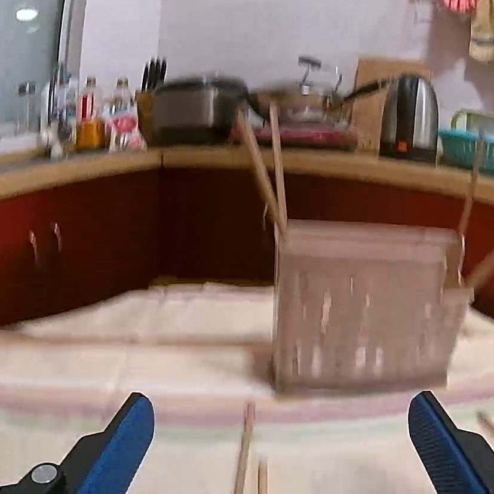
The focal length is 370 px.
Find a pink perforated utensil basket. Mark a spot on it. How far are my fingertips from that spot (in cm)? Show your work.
Where the fingertips would meet: pixel (282, 397), depth ≈ 13.1 cm
Pink perforated utensil basket: pixel (373, 304), depth ≈ 29.6 cm
Forward = object depth − fingertip depth = 29.6 − 13.1 = 16.5 cm
Right of the fingertips ≈ 7.4 cm
Down from the fingertips ≈ -3.2 cm
Total distance = √(forward² + right² + down²) = √(16.5² + 7.4² + (-3.2)²) = 18.4 cm
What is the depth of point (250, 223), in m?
0.859
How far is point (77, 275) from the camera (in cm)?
72.7
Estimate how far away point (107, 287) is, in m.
0.823
